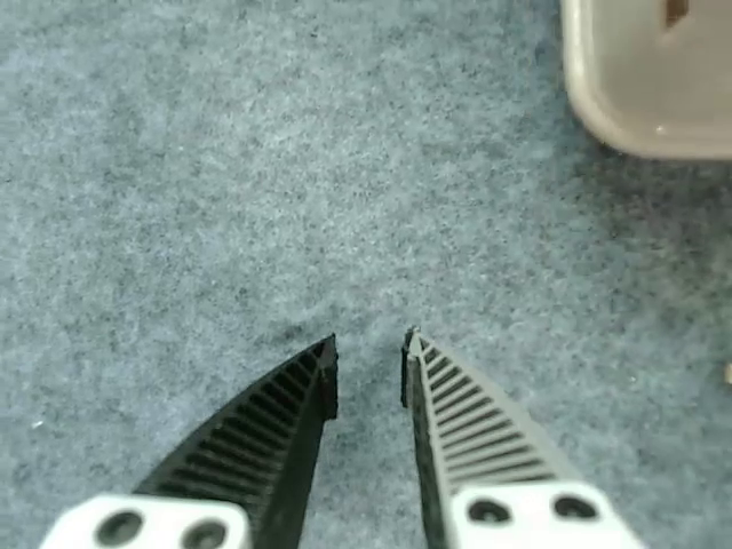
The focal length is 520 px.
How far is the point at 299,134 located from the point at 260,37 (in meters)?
0.03

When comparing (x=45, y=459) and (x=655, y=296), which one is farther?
(x=45, y=459)

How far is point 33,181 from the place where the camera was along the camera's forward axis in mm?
153

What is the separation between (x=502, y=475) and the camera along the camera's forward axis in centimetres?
8.0

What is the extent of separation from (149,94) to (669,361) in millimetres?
151

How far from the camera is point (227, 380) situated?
13.5 cm

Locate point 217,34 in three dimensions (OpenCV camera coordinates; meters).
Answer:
(-0.041, -0.068, 0.145)

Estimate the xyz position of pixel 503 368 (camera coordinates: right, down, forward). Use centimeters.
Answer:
(3.3, 2.2, 12.2)

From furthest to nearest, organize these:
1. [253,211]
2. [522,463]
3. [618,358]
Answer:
[253,211]
[618,358]
[522,463]

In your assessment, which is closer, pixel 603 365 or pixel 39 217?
pixel 603 365

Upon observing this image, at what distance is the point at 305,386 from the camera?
11.2cm

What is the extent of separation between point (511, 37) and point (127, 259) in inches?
4.64

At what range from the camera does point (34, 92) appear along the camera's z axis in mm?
155

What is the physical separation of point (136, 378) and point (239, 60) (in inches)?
3.60

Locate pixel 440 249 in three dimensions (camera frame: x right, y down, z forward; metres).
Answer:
(0.019, -0.007, 0.128)

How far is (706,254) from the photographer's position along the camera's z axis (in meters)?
0.12

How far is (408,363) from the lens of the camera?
113 millimetres

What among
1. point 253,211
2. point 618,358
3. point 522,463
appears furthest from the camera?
point 253,211

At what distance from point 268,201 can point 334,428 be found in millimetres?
61

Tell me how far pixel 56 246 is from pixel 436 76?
0.12 m

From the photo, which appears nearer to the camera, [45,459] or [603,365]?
[603,365]

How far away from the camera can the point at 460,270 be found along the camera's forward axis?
127mm

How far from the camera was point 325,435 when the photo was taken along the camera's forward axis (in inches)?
5.03
